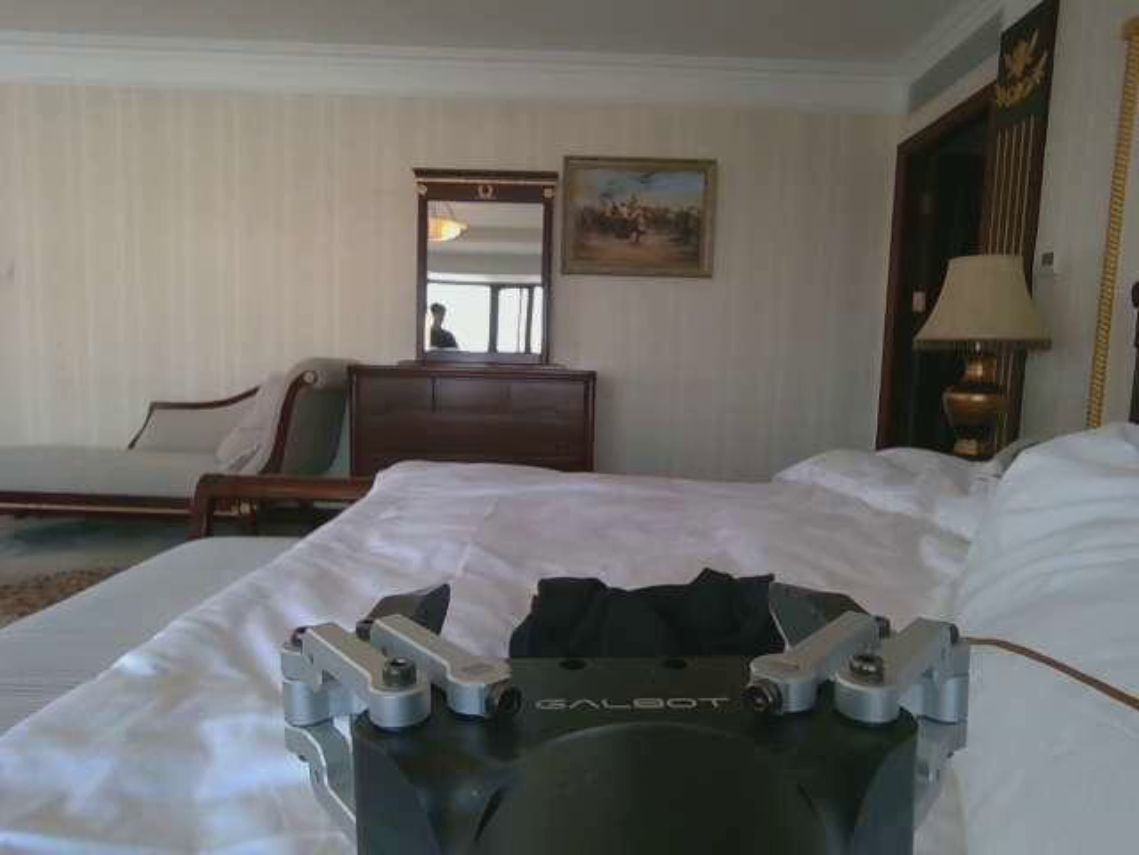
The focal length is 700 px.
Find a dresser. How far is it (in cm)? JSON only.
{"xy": [465, 414], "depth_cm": 322.2}
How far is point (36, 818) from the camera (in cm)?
40.8
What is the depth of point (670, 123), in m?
3.572
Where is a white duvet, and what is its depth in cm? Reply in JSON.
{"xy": [161, 757], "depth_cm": 47.0}
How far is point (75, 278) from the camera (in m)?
3.603
